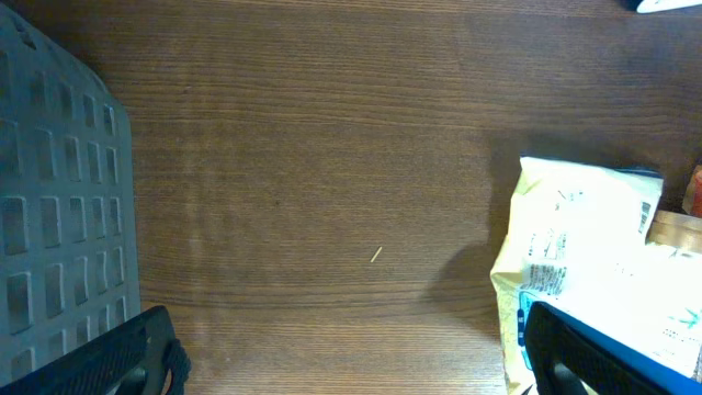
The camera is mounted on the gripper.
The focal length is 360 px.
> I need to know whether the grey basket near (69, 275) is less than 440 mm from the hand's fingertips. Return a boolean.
True
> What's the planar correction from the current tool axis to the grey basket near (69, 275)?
Left by 174 mm, down by 66 mm
